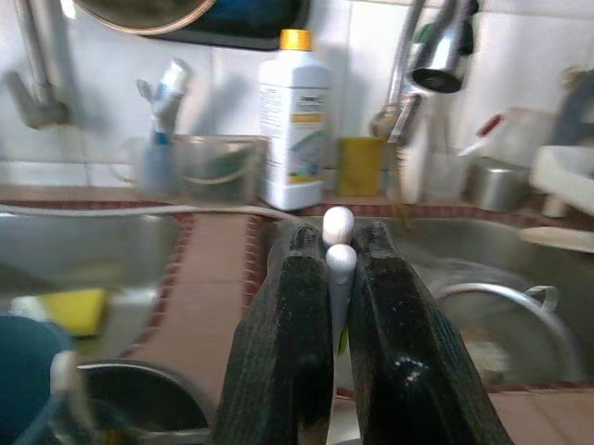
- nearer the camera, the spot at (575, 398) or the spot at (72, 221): the spot at (575, 398)
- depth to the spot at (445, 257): 55.8 centimeters
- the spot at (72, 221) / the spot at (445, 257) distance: 52.6 centimeters
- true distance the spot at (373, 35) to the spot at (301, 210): 27.1 centimeters
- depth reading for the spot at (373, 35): 52.9 centimeters
